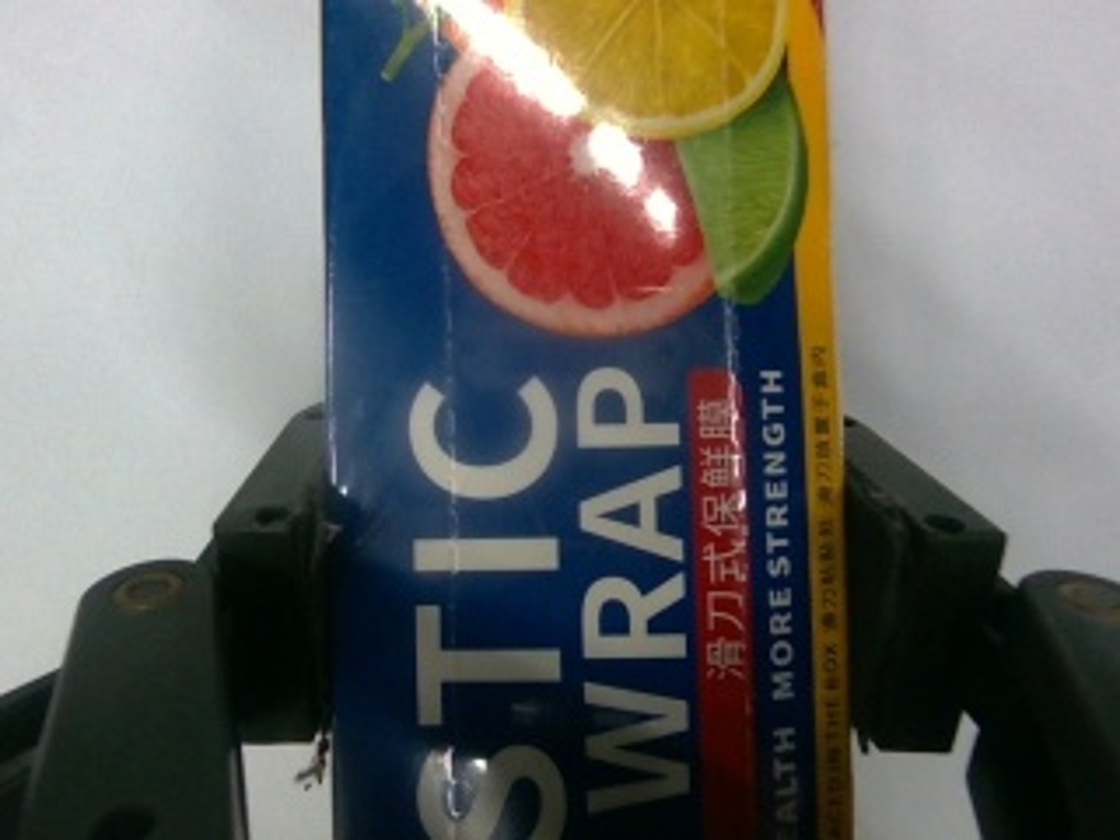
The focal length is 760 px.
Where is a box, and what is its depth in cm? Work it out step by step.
Position in the image: (589, 428)
Edges: (332, 422), (839, 414)
Span in the image = sqrt((839 - 332)^2 + (422 - 414)^2) = 507 px
Real span ≈ 4.7 cm
Distance = focal length * real span / span in the image = 760 * 4.7 / 507 = 7.0 cm
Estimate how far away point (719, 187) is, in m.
0.07
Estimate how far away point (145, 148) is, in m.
0.13
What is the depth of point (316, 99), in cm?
12.8
